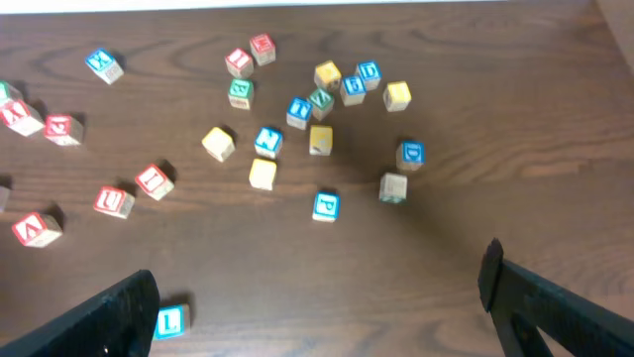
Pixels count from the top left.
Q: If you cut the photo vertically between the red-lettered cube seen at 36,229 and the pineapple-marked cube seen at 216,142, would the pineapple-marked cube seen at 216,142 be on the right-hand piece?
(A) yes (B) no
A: A
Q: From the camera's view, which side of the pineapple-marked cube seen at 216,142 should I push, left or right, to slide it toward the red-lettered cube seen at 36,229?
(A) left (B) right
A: B
